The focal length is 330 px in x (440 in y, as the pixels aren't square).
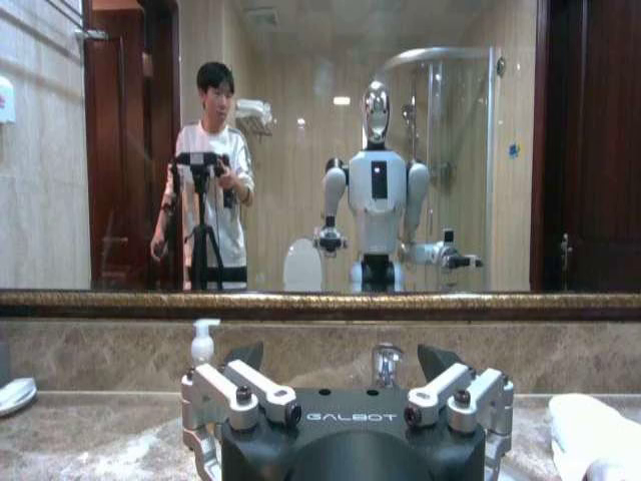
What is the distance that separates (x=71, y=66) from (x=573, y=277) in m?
2.509

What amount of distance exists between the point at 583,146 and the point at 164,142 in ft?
8.041

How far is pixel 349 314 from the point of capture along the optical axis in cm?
74.9

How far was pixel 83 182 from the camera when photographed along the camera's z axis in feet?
4.389

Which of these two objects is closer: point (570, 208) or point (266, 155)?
point (570, 208)

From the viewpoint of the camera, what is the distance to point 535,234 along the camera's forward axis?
189.5cm

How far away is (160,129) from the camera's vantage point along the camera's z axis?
2.095 metres

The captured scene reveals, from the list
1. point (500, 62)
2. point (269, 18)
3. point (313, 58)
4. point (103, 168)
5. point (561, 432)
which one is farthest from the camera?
point (313, 58)

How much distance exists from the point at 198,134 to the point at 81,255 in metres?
0.808

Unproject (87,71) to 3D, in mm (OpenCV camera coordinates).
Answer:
(-981, -533, 1336)

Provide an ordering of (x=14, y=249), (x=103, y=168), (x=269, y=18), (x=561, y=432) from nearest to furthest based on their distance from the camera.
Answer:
(x=561, y=432), (x=14, y=249), (x=103, y=168), (x=269, y=18)

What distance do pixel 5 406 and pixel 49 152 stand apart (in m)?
0.799

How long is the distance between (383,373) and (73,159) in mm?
1370

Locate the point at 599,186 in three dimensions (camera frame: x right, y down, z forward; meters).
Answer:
(1.378, -0.210, 1.602)

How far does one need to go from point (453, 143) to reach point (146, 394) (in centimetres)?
254.4

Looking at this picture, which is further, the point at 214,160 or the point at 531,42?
the point at 531,42

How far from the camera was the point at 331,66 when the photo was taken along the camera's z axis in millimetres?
3092

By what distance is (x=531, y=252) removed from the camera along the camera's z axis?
6.297ft

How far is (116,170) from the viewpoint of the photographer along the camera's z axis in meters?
2.060

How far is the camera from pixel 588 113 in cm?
166.6

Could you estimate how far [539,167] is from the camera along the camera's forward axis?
73.65 inches

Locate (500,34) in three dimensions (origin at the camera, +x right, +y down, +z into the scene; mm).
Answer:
(1285, -1137, 2335)
